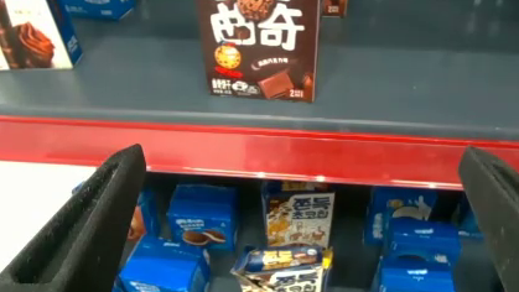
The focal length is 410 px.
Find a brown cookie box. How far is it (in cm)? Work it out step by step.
Pixel: (260, 22)
Endpoints: (201, 28), (317, 28)
Size in pixels = 317 - 201 = 116 px
True size ≈ 8.7 cm
Distance = focal length × true size / size in pixels = 410 × 8.7 / 116 = 30.7 cm
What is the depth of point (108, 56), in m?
0.393
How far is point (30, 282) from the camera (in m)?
0.081
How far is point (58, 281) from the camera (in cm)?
7.8
